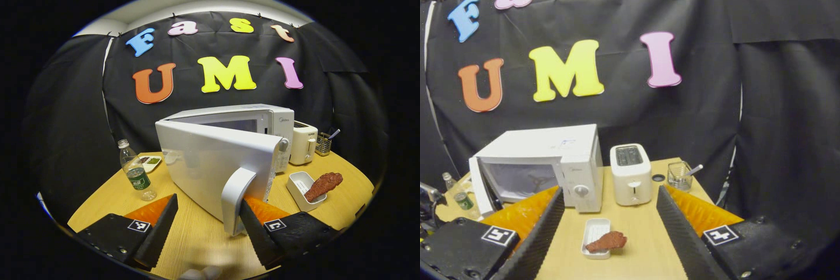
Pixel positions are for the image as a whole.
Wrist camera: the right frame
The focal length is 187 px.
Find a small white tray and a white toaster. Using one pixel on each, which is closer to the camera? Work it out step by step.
Small white tray: pixel (595, 230), depth ≈ 43.7 cm
White toaster: pixel (631, 174), depth ≈ 51.9 cm
Comparison: 43.7 < 51.9
Closer to the camera: small white tray
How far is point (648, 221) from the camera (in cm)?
46.8
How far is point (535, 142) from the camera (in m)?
0.598
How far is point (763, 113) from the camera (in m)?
0.636
